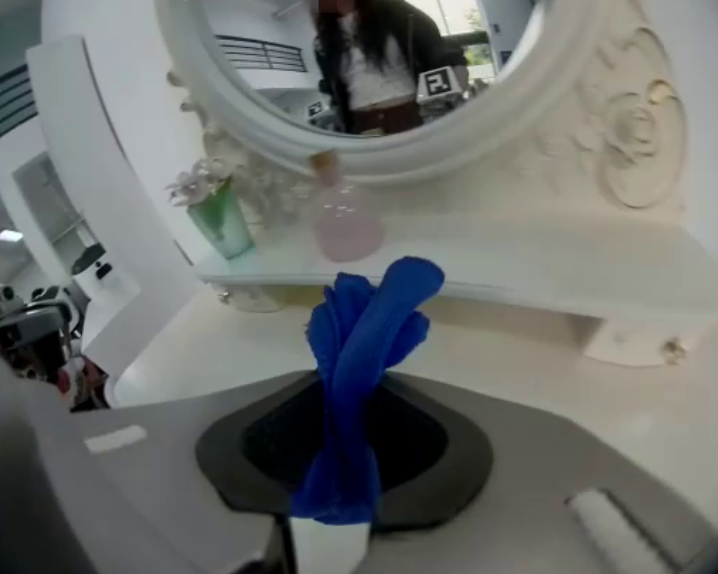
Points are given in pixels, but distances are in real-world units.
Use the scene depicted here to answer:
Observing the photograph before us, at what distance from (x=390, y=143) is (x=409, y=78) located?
73mm

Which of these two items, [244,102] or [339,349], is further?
[244,102]

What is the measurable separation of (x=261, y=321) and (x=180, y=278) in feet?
2.54

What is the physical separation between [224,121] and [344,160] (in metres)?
0.18

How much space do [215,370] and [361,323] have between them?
11.45 inches

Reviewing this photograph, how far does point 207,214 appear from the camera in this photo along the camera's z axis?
249 mm

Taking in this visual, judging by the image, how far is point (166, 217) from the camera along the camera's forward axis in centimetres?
62.4

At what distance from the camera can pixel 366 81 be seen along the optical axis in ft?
0.54

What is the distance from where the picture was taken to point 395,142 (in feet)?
0.59

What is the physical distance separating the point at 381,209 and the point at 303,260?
11.1cm

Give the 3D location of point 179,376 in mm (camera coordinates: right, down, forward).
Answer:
(-288, 154, 271)

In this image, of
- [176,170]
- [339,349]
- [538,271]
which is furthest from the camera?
[176,170]

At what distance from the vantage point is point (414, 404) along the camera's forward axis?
0.251 feet

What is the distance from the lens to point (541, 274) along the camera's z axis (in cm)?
13.9

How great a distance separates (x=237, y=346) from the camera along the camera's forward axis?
29.3 centimetres

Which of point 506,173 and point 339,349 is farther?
point 506,173

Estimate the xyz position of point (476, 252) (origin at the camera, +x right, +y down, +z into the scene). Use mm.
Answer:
(104, -28, 175)

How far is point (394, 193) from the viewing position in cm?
22.1

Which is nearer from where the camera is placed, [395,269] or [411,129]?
[395,269]

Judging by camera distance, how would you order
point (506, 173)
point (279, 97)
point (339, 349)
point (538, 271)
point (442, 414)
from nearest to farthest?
point (442, 414), point (339, 349), point (538, 271), point (506, 173), point (279, 97)

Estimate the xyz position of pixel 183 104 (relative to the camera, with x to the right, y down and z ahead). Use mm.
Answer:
(-274, -281, 197)

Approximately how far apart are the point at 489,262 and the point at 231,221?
0.33m

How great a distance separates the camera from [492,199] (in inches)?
7.34
